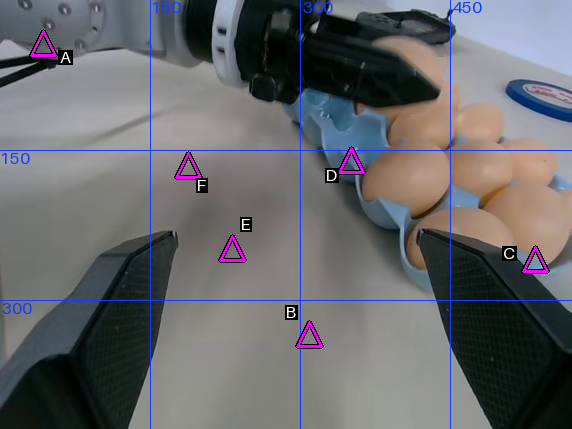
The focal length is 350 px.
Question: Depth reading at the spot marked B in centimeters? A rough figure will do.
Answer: 16

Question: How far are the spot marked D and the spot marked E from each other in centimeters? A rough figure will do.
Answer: 9

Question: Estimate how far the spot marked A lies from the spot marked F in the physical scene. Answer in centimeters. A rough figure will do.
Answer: 10

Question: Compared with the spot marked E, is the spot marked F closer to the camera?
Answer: No.

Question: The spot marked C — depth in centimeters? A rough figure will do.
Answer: 18

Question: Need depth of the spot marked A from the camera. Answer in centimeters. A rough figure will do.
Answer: 18

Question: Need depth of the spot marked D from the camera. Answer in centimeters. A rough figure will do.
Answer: 21

